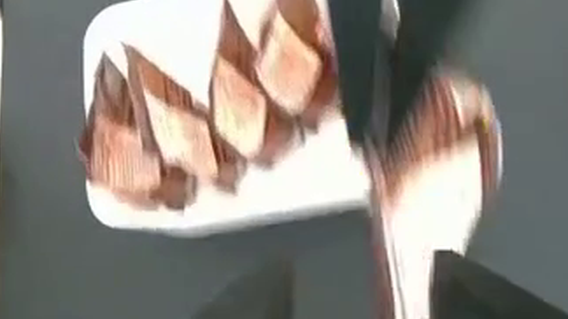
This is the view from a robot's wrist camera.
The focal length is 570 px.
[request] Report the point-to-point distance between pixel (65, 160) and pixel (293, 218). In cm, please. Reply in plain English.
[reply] A string stretched from pixel (65, 160) to pixel (293, 218) would measure 18.6 cm.
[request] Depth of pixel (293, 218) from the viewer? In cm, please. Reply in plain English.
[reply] The scene depth at pixel (293, 218) is 38.5 cm.
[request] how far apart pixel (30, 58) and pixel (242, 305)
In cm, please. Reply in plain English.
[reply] A straight line from pixel (30, 58) to pixel (242, 305) would be 46.0 cm long.
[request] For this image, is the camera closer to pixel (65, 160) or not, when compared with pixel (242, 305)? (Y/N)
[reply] N.
